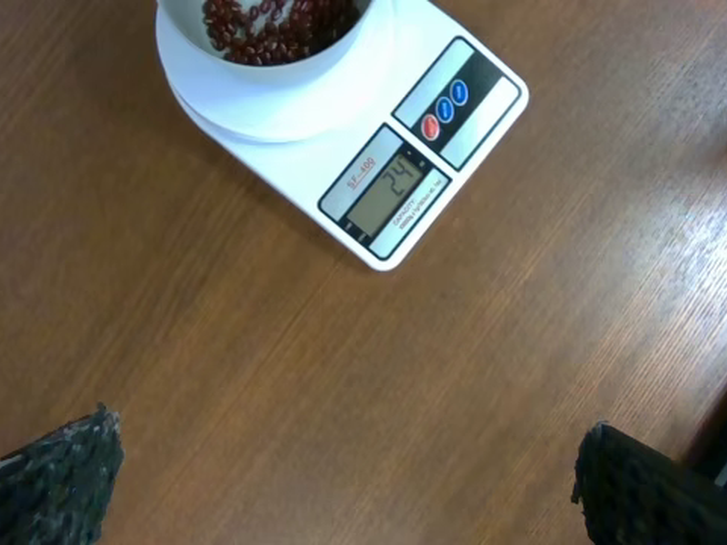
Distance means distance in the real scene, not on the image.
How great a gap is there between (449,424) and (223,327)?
0.157 meters

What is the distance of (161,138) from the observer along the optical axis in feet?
1.073

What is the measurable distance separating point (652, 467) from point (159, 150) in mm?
328

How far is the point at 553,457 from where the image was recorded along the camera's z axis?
0.311 metres

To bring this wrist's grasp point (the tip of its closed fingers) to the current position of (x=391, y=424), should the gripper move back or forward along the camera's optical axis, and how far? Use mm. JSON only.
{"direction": "forward", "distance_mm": 217}

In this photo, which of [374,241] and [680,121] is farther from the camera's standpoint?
[680,121]

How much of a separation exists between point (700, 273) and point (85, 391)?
0.406 meters

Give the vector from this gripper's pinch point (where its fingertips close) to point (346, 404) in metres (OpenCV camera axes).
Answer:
(-0.009, 0.051, 0.218)

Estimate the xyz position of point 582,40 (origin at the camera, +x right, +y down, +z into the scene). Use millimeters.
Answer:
(148, -157, 332)

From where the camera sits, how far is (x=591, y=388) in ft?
1.031

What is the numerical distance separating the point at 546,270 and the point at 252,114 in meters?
0.208

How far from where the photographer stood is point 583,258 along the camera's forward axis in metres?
0.321

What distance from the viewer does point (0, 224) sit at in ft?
1.058

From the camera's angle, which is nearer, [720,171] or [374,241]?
[374,241]

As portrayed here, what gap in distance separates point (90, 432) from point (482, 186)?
283 mm

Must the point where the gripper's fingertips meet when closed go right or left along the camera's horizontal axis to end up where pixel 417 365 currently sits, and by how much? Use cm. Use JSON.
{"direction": "right", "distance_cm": 3.6}

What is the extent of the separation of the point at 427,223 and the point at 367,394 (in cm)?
11.5

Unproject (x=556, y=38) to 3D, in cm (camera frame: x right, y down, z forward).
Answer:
(13.0, -15.8, 33.2)

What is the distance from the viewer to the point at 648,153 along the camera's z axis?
32.6cm

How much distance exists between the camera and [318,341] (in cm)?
31.6

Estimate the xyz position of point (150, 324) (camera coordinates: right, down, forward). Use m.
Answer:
(-0.138, 0.034, 0.317)

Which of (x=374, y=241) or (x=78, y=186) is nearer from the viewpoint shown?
(x=374, y=241)

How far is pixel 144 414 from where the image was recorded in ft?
1.025

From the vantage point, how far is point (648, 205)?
1.061ft

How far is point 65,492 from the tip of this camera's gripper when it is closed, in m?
0.049
